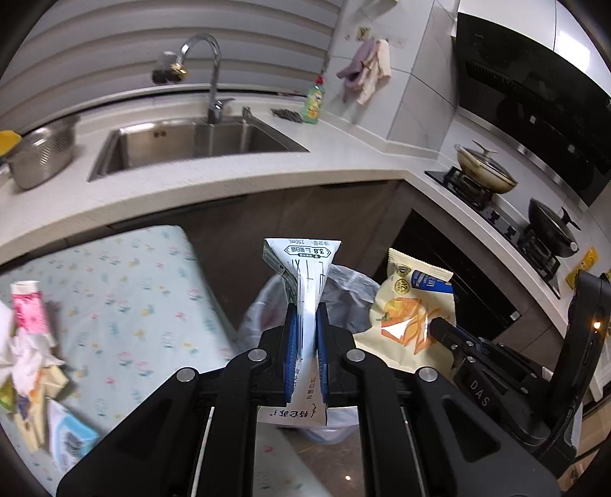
Work out how far the spot at pixel (393, 75) is from the camera's viewpoint. Tell me briefly.
Depth: 0.684m.

depth of the spot at pixel (475, 286)
Tell me briefly.
I'd say 0.674m.

checking depth order, the spot at pixel (185, 217) or the spot at pixel (181, 87) nearer the camera? Tell me briefly.
The spot at pixel (185, 217) is nearer the lens.

How far is the spot at pixel (393, 75) to the spot at pixel (298, 129)? Tell me briefly.
Estimated: 0.441m.

Compute the depth of the spot at pixel (448, 132) in camera coordinates. Tell me briefly.
The depth is 1.054m.

